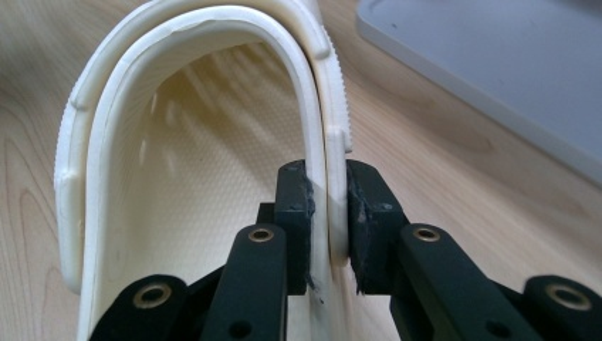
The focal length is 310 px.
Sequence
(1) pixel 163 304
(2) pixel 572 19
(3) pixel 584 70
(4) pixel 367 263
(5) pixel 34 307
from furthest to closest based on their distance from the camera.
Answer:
(2) pixel 572 19, (3) pixel 584 70, (5) pixel 34 307, (4) pixel 367 263, (1) pixel 163 304

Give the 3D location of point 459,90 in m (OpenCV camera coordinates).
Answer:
(0.096, -0.048, 0.186)

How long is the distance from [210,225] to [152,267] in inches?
1.29

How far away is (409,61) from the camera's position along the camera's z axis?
0.202 metres

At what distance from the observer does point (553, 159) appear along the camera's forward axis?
16.2 cm

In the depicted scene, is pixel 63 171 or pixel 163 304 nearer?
pixel 163 304

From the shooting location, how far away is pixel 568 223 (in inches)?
5.72

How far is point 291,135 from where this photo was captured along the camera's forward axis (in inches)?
7.03

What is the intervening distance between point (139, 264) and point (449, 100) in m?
0.193

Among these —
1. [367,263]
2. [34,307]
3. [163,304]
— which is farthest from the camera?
[34,307]

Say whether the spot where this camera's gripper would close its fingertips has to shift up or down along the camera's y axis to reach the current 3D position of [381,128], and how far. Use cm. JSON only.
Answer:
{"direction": "up", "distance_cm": 3.1}

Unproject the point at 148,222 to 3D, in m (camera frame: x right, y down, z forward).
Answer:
(-0.080, 0.027, 0.161)

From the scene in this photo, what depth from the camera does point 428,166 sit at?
0.167 metres

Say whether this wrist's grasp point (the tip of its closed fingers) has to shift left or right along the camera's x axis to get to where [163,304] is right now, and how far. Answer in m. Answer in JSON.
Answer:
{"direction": "left", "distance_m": 0.032}

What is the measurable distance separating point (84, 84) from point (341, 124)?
77 mm

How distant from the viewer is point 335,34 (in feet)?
0.740

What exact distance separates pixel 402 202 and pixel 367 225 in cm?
9.2

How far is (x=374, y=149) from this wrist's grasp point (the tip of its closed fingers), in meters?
0.073

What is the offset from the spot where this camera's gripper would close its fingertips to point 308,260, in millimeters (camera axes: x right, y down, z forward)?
(-7, 16, -35)

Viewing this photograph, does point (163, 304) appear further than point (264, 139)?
No

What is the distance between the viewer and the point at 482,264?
140 millimetres

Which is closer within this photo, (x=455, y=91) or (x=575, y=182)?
(x=575, y=182)

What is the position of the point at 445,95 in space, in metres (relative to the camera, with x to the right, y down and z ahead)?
(0.089, -0.046, 0.189)

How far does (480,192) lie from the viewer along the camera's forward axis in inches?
6.18

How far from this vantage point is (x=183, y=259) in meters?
0.147

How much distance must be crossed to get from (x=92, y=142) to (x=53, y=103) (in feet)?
0.583

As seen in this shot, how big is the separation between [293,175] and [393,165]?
0.307ft
